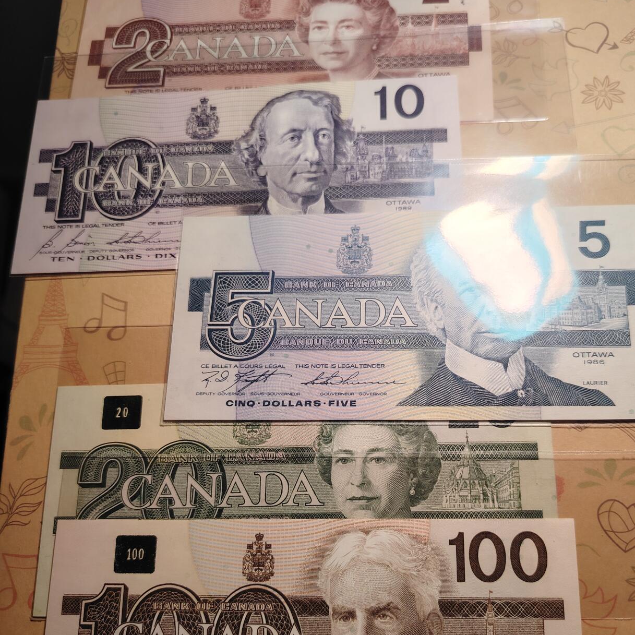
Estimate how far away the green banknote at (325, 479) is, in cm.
19.3
